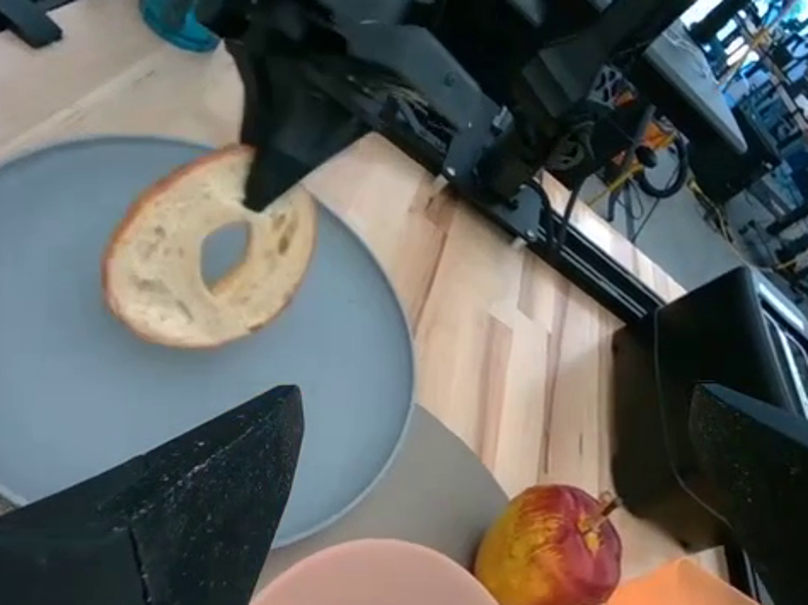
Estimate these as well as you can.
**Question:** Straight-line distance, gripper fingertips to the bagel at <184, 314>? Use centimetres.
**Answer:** 21.9 centimetres away.

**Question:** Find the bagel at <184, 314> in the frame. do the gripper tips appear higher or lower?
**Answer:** The gripper tips are lower in the frame.

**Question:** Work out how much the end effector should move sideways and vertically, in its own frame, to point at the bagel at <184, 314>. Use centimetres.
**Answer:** Go 14.5 centimetres to the left and 4.2 centimetres down.

